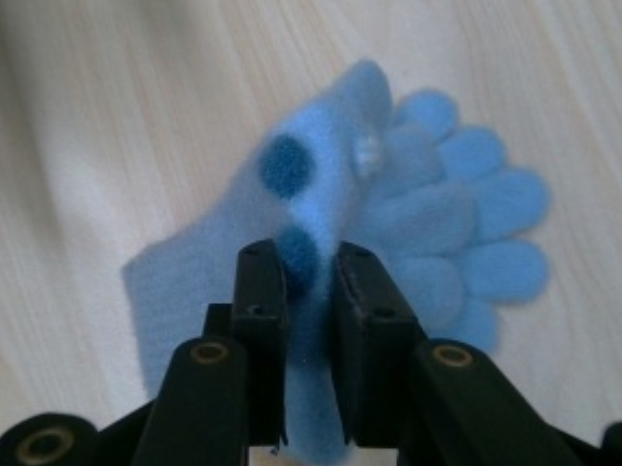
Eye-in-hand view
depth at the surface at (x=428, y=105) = 16.5 cm.
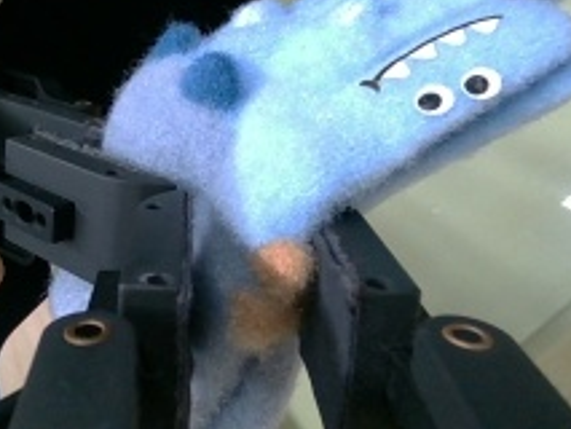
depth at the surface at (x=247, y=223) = 9.2 cm.
